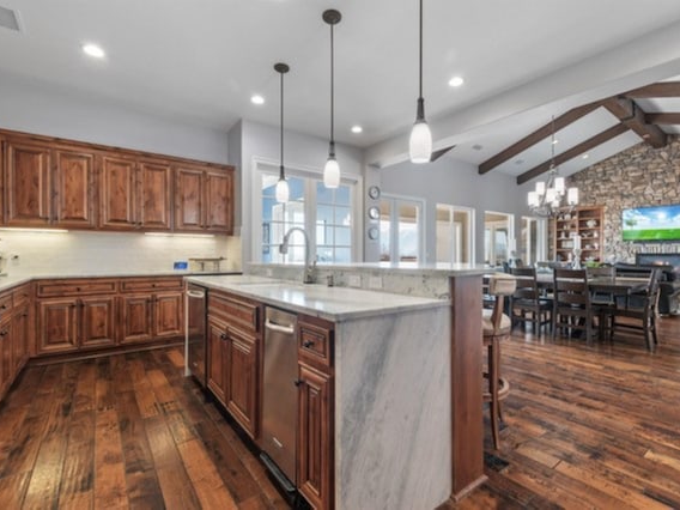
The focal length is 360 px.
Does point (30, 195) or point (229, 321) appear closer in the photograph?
point (229, 321)

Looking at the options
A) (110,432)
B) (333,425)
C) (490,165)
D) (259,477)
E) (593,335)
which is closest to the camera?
(333,425)

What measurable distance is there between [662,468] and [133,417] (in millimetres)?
3302

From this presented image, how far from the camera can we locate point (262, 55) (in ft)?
11.1

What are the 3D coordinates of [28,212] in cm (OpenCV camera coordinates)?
(-330, -45, 394)

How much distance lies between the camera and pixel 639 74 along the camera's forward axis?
2930 mm

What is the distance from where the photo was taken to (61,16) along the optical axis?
2.87m

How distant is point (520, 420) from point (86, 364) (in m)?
4.14

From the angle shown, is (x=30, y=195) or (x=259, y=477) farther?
(x=30, y=195)

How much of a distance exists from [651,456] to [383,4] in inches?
135

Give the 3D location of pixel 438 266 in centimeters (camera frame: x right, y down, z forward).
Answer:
(58, 7, 207)

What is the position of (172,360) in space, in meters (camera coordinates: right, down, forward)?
(-1.80, 1.15, 3.94)

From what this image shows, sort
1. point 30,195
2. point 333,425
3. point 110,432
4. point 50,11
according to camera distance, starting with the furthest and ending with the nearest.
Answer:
point 30,195, point 50,11, point 110,432, point 333,425

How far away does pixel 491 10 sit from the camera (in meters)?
2.67

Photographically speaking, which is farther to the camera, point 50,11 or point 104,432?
point 50,11

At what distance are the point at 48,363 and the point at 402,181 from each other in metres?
5.92

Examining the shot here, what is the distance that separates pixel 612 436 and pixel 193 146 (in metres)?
5.43

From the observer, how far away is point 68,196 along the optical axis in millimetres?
4129

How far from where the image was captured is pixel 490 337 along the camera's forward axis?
6.79 ft

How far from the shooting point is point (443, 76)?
143 inches

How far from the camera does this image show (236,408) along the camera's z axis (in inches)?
89.5

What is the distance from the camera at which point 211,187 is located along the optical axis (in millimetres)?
4960

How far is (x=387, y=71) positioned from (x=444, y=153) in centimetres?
388
